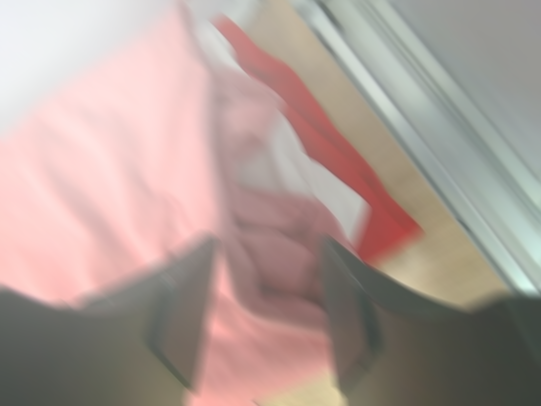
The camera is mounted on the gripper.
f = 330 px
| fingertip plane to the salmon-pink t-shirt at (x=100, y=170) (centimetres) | 5.3 |
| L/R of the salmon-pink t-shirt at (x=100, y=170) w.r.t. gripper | left |
